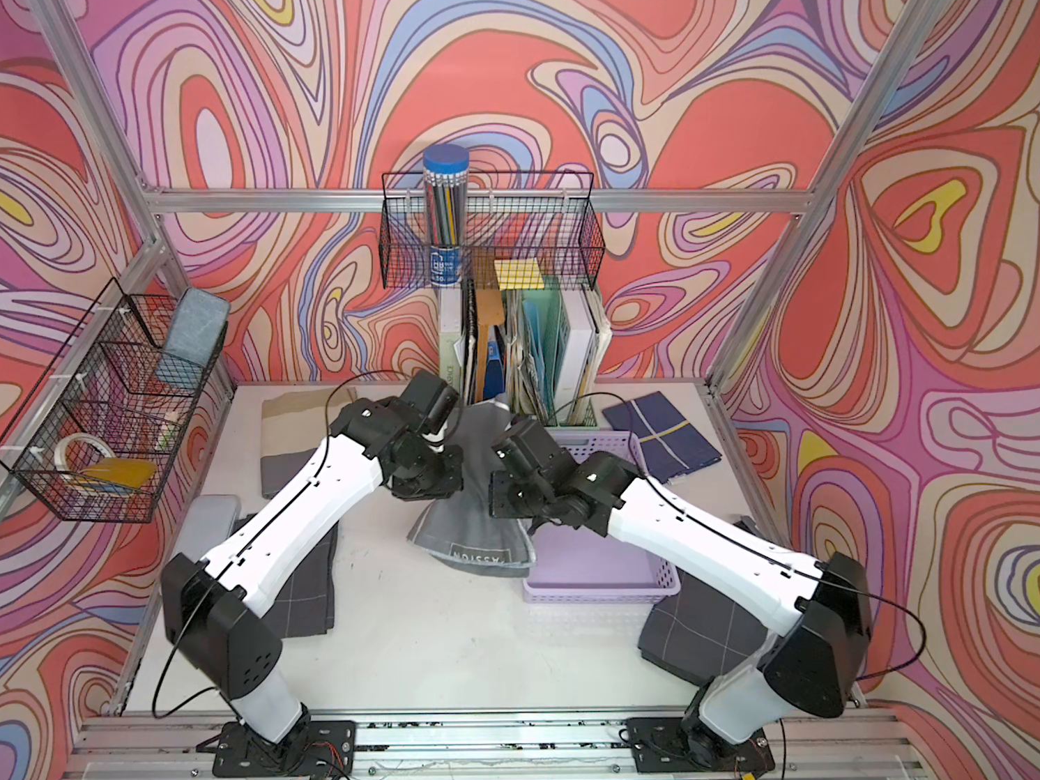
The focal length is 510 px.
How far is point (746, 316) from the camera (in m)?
1.107
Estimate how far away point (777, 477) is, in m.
1.051
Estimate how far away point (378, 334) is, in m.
1.163
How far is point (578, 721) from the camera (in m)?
0.786
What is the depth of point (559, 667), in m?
0.828
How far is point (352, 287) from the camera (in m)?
1.073
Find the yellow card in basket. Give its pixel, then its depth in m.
(110, 469), 0.684 m
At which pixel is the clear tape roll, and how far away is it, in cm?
(108, 449), 74.8 cm
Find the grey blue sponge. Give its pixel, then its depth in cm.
(201, 318), 82.5 cm
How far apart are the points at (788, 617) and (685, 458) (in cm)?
68.6
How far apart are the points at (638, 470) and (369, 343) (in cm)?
78.3
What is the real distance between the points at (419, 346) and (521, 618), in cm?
63.5
